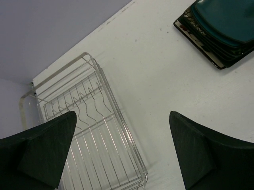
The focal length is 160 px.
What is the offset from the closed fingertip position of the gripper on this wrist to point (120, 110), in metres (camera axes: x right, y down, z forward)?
(-0.017, 0.025, 0.349)

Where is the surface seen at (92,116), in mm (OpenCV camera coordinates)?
(-123, 68, 527)

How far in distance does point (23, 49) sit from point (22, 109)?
218 millimetres

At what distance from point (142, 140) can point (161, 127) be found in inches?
2.57

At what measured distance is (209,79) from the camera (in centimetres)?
42.1

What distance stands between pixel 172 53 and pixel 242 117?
25.1 cm

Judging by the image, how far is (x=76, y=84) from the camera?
0.580 metres

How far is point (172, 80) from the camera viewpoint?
0.457m

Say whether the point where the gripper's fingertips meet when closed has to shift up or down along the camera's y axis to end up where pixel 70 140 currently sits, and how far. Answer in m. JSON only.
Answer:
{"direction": "down", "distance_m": 0.022}

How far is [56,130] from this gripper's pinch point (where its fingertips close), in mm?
61

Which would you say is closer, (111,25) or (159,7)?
(159,7)

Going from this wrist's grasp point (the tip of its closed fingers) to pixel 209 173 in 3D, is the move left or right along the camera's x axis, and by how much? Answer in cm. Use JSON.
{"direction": "right", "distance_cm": 4.6}

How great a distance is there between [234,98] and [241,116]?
0.048 metres

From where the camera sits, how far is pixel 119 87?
0.516 m

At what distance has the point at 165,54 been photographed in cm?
48.3

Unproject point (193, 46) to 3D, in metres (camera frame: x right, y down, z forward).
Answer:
(0.194, -0.151, 0.456)

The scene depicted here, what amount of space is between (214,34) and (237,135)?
0.250 m

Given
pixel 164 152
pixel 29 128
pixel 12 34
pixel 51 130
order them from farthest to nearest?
pixel 29 128 > pixel 12 34 > pixel 164 152 > pixel 51 130

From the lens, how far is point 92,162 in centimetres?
49.0

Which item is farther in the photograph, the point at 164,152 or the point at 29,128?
the point at 29,128

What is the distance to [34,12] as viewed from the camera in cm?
45.8

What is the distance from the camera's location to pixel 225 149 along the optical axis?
6.2 cm

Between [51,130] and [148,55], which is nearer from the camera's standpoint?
[51,130]

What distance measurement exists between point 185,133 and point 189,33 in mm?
425

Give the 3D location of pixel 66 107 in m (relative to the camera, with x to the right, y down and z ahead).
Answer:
(-0.228, 0.039, 0.572)

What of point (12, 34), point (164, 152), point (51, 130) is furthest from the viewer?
point (12, 34)

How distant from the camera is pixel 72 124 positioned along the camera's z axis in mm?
141
